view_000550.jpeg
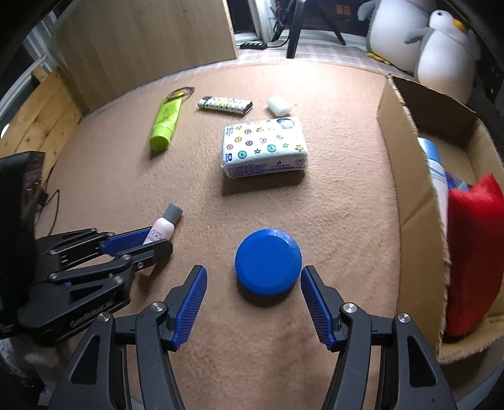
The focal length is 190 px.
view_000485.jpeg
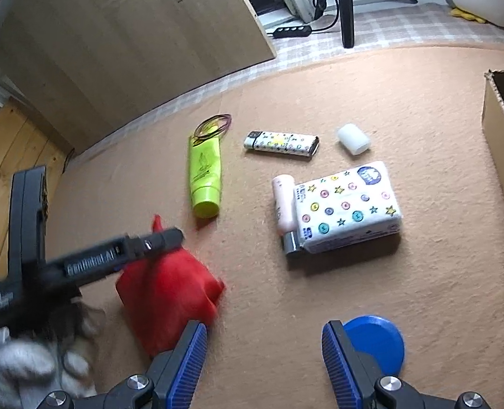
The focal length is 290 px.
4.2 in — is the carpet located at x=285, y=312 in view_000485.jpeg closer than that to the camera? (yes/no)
no
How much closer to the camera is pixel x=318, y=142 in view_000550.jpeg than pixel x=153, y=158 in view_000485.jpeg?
9.2 in
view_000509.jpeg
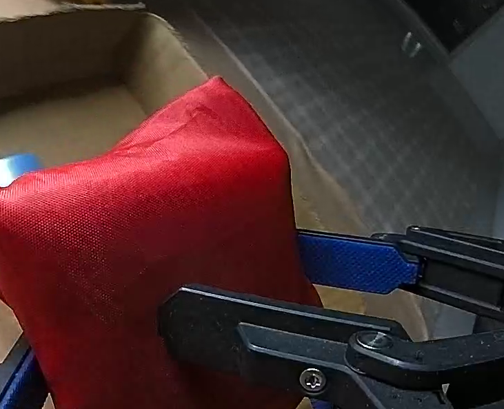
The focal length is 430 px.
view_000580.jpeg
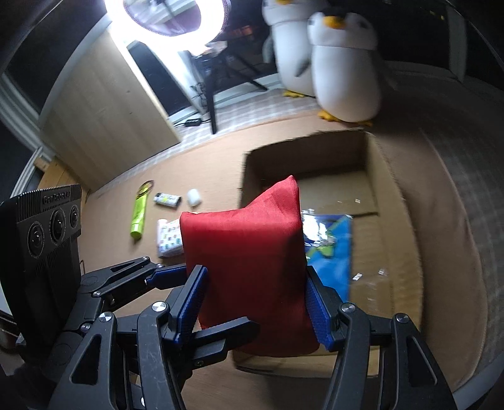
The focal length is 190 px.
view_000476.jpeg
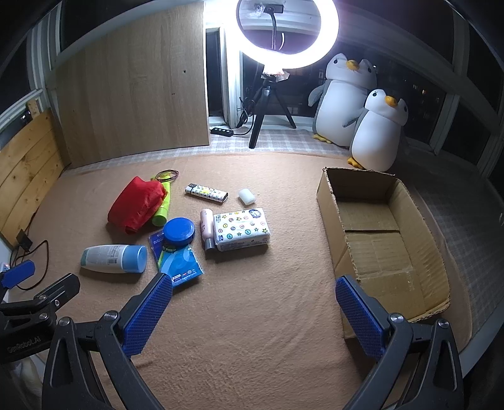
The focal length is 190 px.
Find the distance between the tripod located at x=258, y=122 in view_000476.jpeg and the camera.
17.2 in
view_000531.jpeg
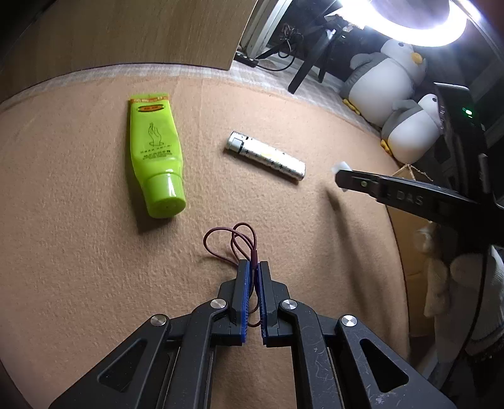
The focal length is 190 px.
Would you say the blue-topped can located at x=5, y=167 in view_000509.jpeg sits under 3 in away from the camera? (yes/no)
no
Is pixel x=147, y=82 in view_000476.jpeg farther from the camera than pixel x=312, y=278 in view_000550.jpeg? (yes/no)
yes
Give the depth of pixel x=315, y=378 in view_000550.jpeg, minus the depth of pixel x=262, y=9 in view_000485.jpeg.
-14.0 in
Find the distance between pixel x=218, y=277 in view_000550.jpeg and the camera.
6.1 in
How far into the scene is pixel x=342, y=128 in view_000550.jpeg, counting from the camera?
7.3 in
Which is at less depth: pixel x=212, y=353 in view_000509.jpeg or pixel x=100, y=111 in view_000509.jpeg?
pixel x=212, y=353 in view_000509.jpeg
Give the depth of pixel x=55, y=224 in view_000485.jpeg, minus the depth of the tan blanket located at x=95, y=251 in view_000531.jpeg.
17.5 in
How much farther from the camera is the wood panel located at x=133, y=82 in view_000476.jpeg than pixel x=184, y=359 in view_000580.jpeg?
10.6 in
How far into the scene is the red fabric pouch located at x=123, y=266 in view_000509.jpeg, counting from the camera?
3.6 in
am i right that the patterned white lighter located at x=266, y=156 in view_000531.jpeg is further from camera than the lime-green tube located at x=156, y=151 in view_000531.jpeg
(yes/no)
yes
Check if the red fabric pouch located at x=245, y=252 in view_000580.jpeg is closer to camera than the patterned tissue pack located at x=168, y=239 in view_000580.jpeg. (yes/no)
yes
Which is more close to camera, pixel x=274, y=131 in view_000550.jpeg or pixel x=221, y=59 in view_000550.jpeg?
pixel x=274, y=131 in view_000550.jpeg
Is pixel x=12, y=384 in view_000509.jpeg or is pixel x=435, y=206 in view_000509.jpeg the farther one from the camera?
pixel x=435, y=206 in view_000509.jpeg
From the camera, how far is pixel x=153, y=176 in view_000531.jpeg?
4.5 in
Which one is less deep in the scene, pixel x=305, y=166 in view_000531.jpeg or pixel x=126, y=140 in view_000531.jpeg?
pixel x=126, y=140 in view_000531.jpeg
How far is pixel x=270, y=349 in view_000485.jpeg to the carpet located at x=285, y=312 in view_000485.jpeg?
1.2 in
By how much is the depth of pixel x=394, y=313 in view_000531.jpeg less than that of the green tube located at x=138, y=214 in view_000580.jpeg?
7.6 in
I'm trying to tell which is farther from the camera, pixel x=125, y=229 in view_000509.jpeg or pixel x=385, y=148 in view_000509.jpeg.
pixel x=385, y=148 in view_000509.jpeg
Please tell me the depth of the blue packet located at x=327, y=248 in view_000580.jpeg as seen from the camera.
8.2 in
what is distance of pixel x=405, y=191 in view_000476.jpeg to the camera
10.8 in
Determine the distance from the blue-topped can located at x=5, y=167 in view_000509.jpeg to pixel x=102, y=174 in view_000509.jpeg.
4.7 in
